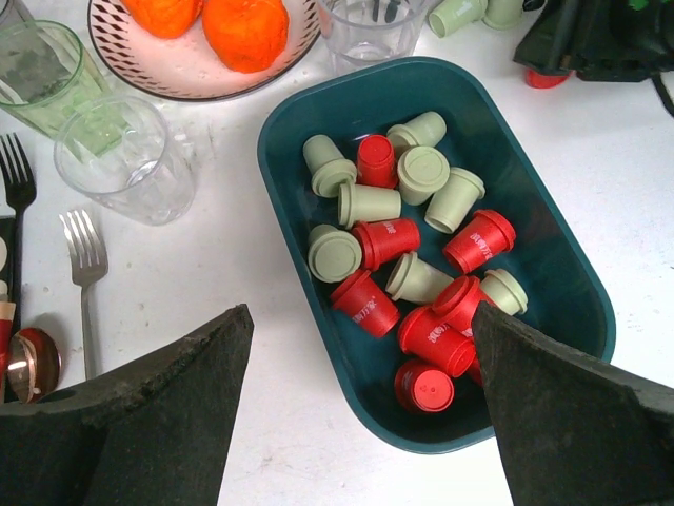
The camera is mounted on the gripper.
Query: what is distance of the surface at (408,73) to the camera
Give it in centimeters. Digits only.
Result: 29.5
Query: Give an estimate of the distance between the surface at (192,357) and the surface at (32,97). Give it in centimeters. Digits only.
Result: 32.5
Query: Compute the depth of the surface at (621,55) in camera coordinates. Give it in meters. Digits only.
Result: 0.268
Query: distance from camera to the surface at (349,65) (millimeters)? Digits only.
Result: 314
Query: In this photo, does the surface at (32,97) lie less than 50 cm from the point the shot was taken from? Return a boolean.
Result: True
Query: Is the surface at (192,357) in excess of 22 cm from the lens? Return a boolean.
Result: False
